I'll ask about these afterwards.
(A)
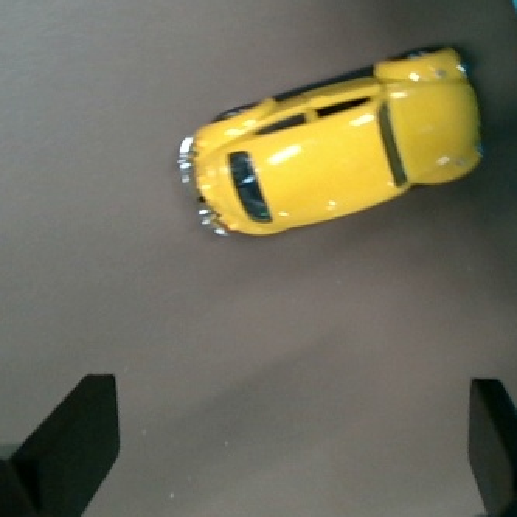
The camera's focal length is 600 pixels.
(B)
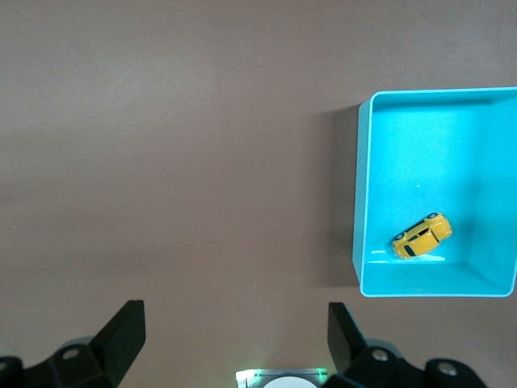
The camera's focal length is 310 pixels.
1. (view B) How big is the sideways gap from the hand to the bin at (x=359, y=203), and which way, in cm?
Around 18.0 centimeters to the right.
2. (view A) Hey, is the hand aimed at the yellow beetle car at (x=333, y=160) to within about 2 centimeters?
no
